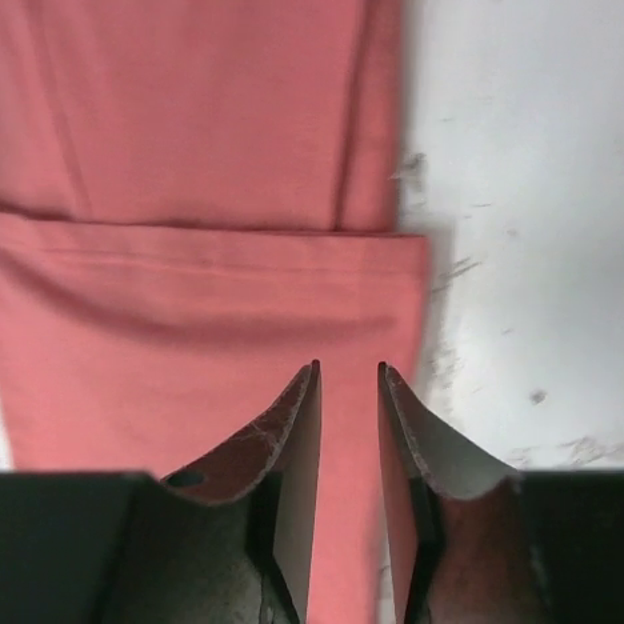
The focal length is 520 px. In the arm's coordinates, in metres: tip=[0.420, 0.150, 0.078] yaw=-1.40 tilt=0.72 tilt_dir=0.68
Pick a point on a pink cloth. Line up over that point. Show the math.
Pink cloth: at (180, 144)
Going straight down, the gripper lands at: (408, 325)
Gap right in the picture ≈ -0.109 m
Gap up in the picture ≈ 0.070 m
Picture right, in the arm's axes = (cos(yaw), sin(yaw)) = (cos(-1.40), sin(-1.40)) = (0.170, -0.985)
Picture up, in the arm's axes = (-sin(yaw), cos(yaw)) = (0.985, 0.170)
Move = gap right × picture right + gap up × picture up = -0.109 × (0.170, -0.985) + 0.070 × (0.985, 0.170) = (0.050, 0.119) m
New position = tip + move = (0.420, 0.150) + (0.050, 0.119) = (0.470, 0.269) m
Length of the move = √(0.050² + 0.119²) = 0.129 m
Lined up before moving (within 0.02 m)? 0.129 ≥ 0.02, so no
